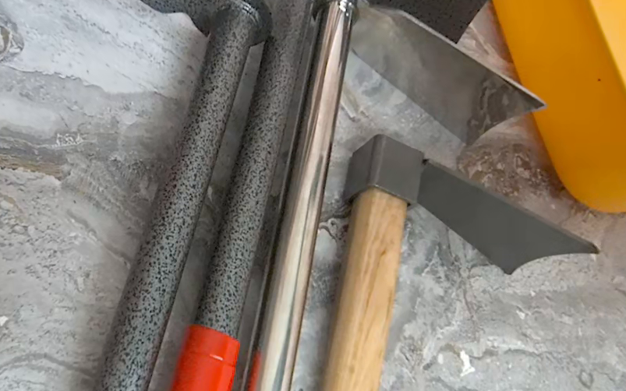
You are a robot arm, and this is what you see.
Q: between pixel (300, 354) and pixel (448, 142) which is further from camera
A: The farther one is pixel (448, 142).
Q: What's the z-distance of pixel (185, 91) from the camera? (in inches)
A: 10.5 in.
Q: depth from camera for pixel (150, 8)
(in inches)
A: The camera is 10.5 in from pixel (150, 8).
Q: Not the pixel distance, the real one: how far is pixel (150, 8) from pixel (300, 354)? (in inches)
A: ~7.3 in
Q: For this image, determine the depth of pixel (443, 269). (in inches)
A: About 13.0 in.
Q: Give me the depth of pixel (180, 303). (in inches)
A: The camera is 9.2 in from pixel (180, 303).
